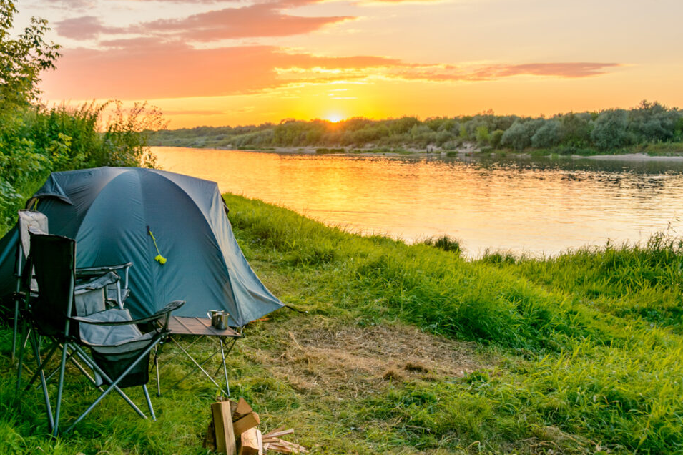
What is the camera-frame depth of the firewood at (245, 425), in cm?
297.5
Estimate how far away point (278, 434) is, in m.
3.201
